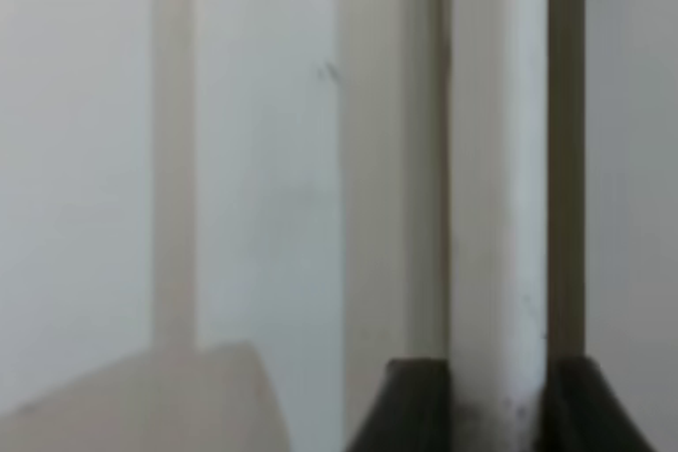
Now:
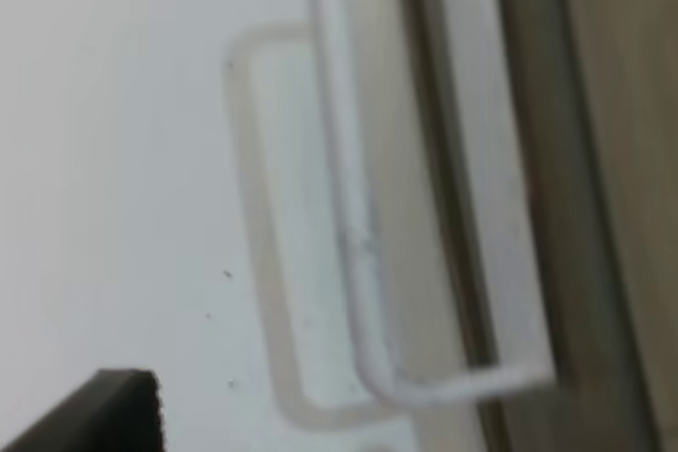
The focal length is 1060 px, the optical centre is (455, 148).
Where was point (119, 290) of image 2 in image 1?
out of view
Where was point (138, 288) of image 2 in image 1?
out of view
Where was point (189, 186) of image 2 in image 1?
out of view
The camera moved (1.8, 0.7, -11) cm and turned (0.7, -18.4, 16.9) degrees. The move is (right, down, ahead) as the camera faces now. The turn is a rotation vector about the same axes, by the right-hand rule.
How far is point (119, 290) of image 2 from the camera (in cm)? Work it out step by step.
In image 1: out of view, so can't triangulate
Depth ≈ 23.7 cm
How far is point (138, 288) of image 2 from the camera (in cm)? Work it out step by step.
In image 1: out of view, so can't triangulate
Depth ≈ 23.8 cm
